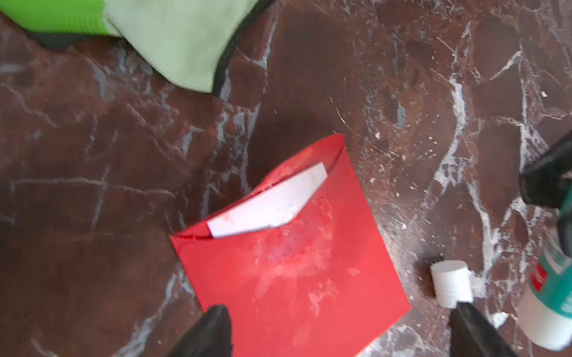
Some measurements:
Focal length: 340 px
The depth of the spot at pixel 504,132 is 27 cm.
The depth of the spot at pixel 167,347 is 19 cm.
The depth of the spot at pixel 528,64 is 28 cm.
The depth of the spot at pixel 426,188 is 24 cm.
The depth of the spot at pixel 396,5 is 24 cm.
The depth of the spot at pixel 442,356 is 23 cm.
